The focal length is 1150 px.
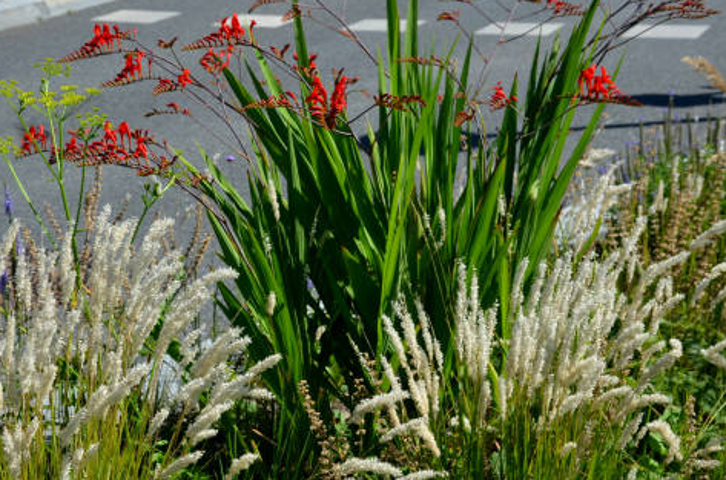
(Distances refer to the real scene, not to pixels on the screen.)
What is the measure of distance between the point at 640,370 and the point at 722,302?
100cm

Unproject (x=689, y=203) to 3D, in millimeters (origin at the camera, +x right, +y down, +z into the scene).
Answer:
(1238, -140, 4366)

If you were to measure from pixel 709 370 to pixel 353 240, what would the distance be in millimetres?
1488

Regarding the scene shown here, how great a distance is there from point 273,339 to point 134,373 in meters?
0.86

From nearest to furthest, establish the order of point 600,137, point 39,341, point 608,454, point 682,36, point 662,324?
point 39,341 → point 608,454 → point 662,324 → point 600,137 → point 682,36

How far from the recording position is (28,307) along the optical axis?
2.65 metres

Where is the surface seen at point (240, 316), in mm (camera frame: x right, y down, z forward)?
(-353, 220, 3286)

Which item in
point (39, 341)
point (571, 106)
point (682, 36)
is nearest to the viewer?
point (39, 341)

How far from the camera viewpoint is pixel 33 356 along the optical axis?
225 cm

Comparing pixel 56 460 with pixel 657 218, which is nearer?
pixel 56 460

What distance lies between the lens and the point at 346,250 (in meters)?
3.01

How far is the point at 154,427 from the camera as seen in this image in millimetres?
2303

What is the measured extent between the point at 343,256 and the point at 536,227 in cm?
61

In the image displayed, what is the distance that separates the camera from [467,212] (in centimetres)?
335

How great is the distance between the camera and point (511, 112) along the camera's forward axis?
3.53m

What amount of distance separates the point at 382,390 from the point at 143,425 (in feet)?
2.54

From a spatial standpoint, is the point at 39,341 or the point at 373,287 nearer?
the point at 39,341

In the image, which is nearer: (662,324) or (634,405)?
(634,405)

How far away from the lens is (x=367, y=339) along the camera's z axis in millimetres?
3134

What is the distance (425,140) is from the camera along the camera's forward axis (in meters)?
3.32

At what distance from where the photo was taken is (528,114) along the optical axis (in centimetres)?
363

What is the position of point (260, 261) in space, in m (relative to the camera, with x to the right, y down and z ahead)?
(-0.27, 0.06, 3.02)

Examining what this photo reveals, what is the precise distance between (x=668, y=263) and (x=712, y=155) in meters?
2.82
